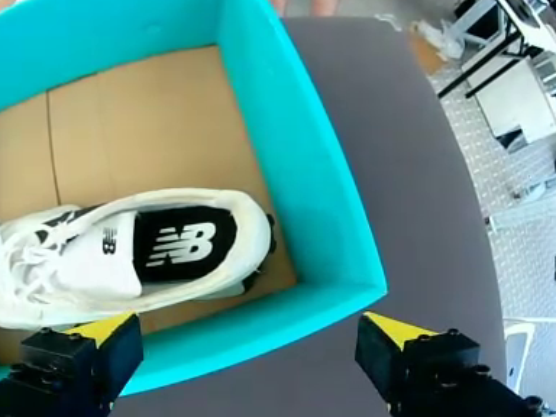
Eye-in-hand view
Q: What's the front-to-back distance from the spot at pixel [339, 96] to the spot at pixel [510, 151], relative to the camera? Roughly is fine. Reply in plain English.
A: I'd say 51 inches.
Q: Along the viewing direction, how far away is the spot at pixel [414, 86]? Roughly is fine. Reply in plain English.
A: About 16 inches.
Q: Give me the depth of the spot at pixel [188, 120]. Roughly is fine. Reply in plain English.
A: Roughly 12 inches.
